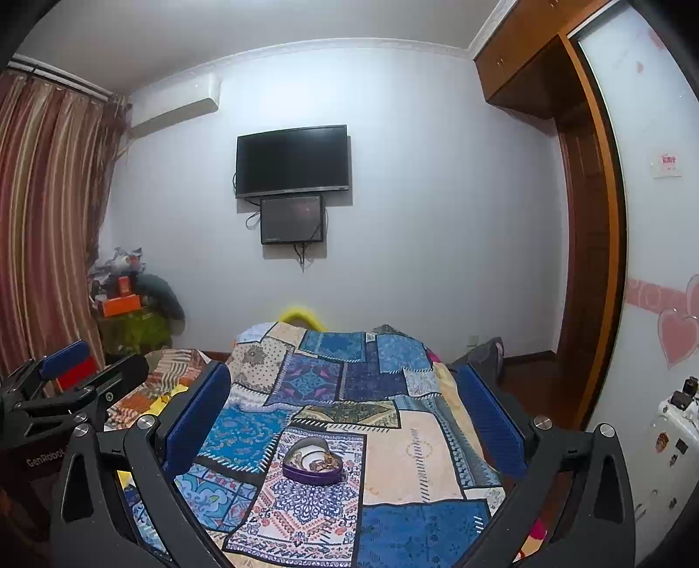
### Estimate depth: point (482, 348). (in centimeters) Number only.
157.4

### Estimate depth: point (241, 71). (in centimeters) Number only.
143.5

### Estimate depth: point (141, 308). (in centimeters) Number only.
140.0

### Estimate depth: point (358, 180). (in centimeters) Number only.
158.0

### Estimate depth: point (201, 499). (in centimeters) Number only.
28.3

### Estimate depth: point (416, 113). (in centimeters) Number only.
147.6

